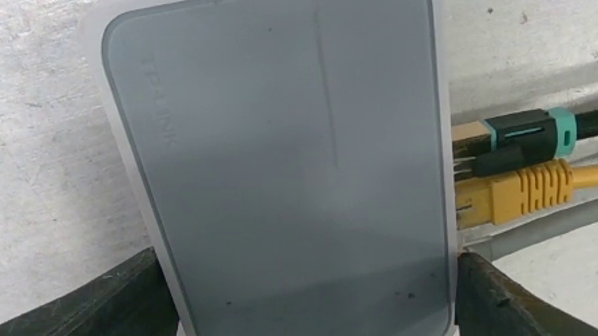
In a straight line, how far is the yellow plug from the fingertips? Approximately 4.9 cm.
